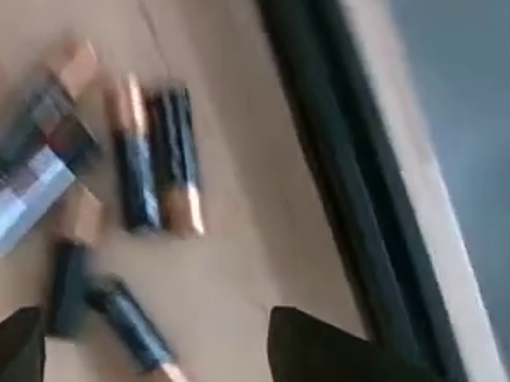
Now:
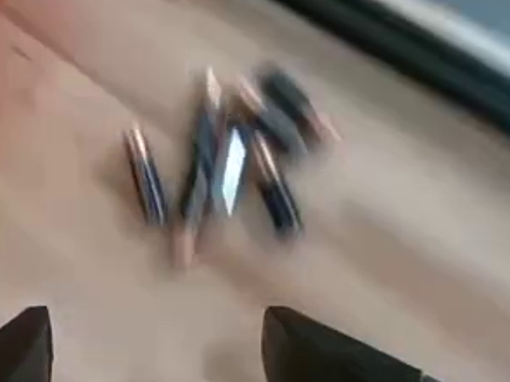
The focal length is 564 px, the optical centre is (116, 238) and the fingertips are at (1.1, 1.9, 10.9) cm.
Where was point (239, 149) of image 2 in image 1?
[60, 178]
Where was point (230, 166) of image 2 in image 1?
[34, 191]
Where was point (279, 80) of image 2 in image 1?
[170, 105]
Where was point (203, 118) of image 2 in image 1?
[45, 94]
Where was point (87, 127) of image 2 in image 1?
out of view
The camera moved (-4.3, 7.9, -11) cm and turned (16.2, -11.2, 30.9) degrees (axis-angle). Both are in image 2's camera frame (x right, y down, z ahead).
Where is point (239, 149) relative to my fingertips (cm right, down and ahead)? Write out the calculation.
Same point in image 1: (60, 178)
Lens distortion: small
Corrected for the turn = (60, 178) rotated by (-16.2, 11.2, -30.9) degrees = (186, 340)
Disparity in y = 340 - 149 = 191 px
Pixels from centre = 340 - 238 = 102 px
Depth = (focal length × move down - pixels from centre × move ahead) / disparity = (564 × 7.9 - 102 × (-11)) / 191 = (4455.6 - (-1122)) / 191 = 5577.6 / 191 = 29.2 cm
Right of the camera = (x - centre x) × depth / focal length = (239 - 116) × 29.2 / 564 = 6.4 cm
Down from the camera = (y - centre y) × depth / focal length = (149 - 238) × 29.2 / 564 = -4.6 cm
Offset = (right, down, depth) - fingertips = (6.4, -4.6, 29.2) - (1.1, 1.9, 10.9) = (5.3, -6.5, 18.3) cm
If I closed now, would that point be between the fingertips? no
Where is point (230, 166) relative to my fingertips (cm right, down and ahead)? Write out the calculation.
Same point in image 1: (34, 191)
Lens distortion: small
Corrected for the turn = (34, 191) rotated by (-16.2, 11.2, -30.9) degrees = (170, 365)
Disparity in y = 365 - 166 = 199 px
Pixels from centre = 365 - 238 = 127 px
Depth = (focal length × move down - pixels from centre × move ahead) / disparity = (564 × 7.9 - 127 × (-11)) / 199 = (4455.6 - (-1397)) / 199 = 5852.6 / 199 = 29.4 cm
Right of the camera = (x - centre x) × depth / focal length = (230 - 116) × 29.4 / 564 = 5.9 cm
Down from the camera = (y - centre y) × depth / focal length = (166 - 238) × 29.4 / 564 = -3.8 cm
Offset = (right, down, depth) - fingertips = (5.9, -3.8, 29.4) - (1.1, 1.9, 10.9) = (4.8, -5.7, 18.5) cm
If I closed now, would that point be between the fingertips? no
